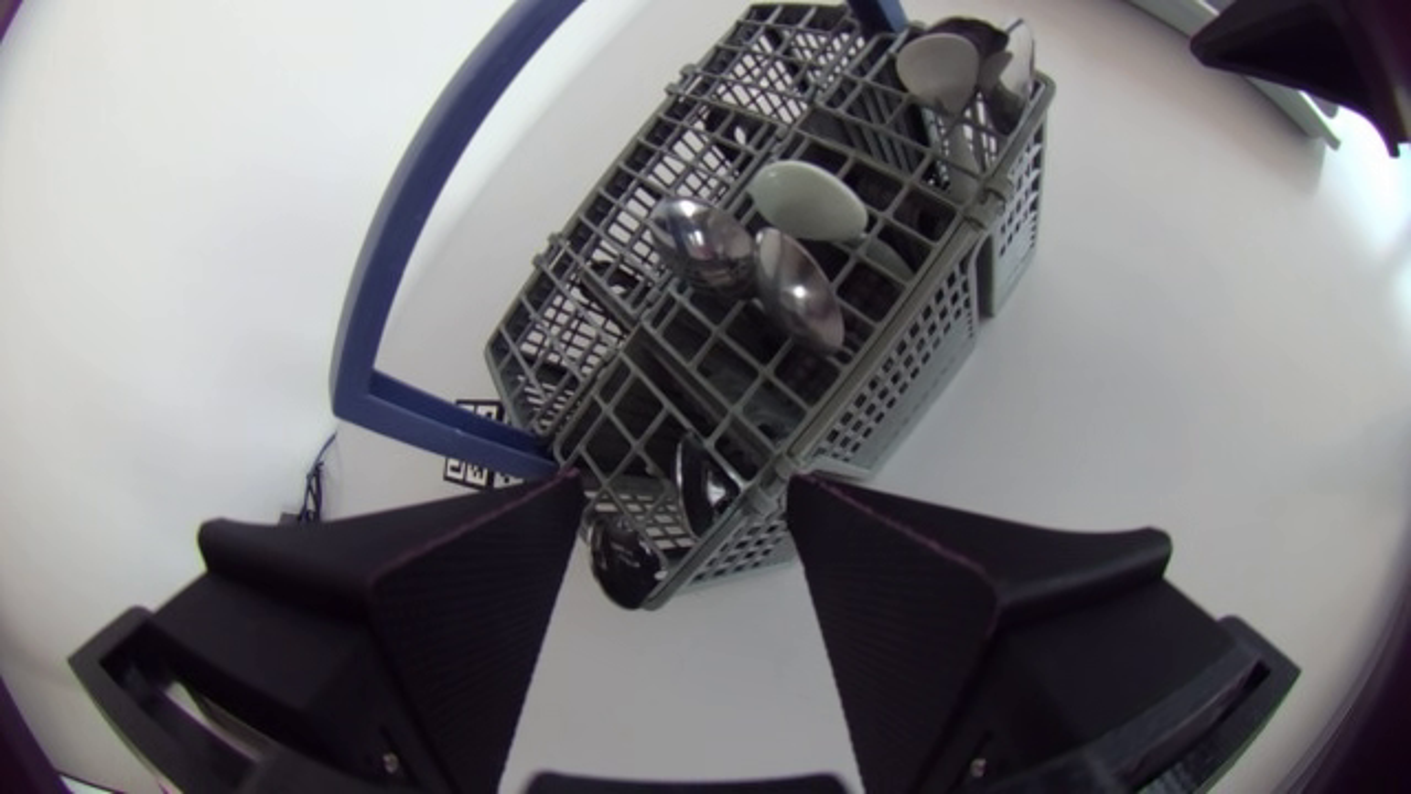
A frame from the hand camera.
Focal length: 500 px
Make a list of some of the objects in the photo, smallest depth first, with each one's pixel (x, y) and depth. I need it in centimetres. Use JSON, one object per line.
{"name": "metal spoon", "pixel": [801, 199], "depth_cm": 10.2}
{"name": "metal spoon", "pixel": [792, 287], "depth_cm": 11.1}
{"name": "metal spoon", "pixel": [1008, 95], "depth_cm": 11.3}
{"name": "metal spoon", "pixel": [938, 69], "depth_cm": 11.6}
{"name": "metal spoon", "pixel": [699, 241], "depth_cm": 13.1}
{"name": "metal spoon", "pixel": [704, 490], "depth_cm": 13.8}
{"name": "gray plastic cutlery basket", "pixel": [616, 274], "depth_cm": 18.9}

